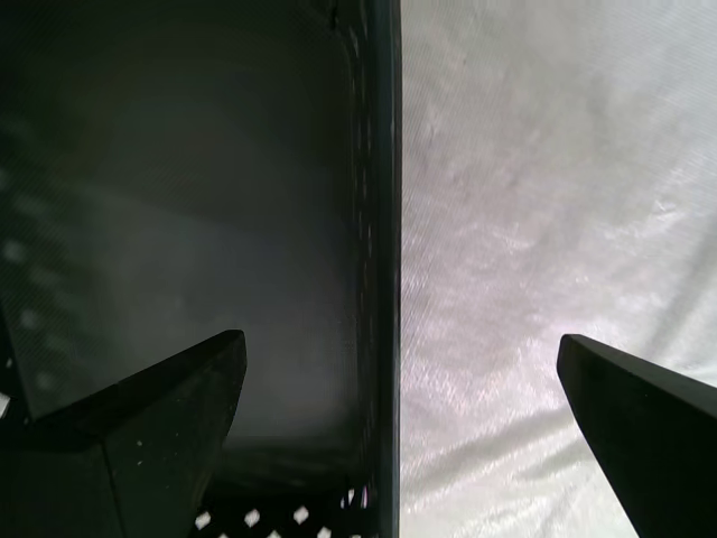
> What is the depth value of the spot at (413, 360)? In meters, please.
about 0.162 meters
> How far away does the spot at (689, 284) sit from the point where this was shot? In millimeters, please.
about 158 millimeters
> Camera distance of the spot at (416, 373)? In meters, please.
about 0.164 meters
